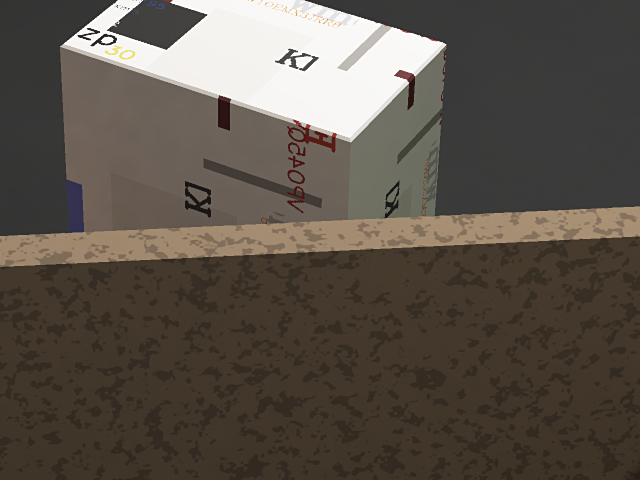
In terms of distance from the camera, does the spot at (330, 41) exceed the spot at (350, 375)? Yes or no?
Yes.

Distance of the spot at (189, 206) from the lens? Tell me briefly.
Roughly 654 millimetres from the viewpoint.

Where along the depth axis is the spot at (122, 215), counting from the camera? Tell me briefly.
Approximately 670 millimetres.

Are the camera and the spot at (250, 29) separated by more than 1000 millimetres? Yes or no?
No.

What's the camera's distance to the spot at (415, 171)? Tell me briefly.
662 millimetres, roughly.

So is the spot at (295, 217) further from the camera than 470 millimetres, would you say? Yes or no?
Yes.

